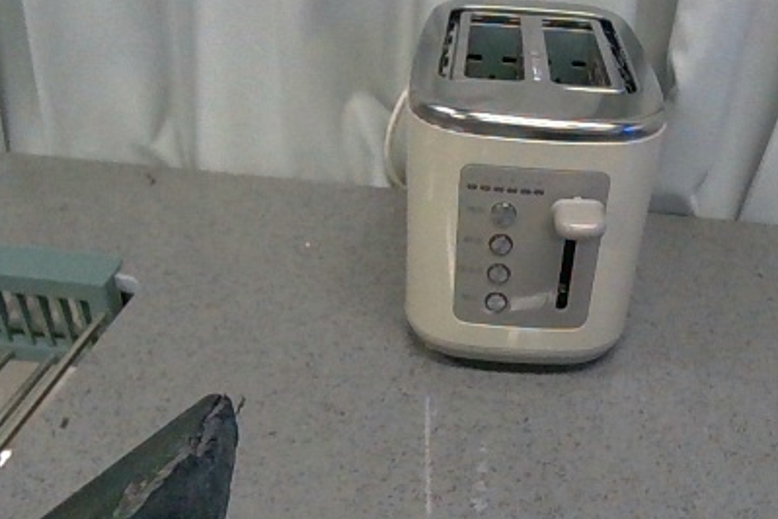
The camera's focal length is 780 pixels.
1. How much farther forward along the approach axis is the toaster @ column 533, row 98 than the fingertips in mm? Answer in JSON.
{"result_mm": 348}
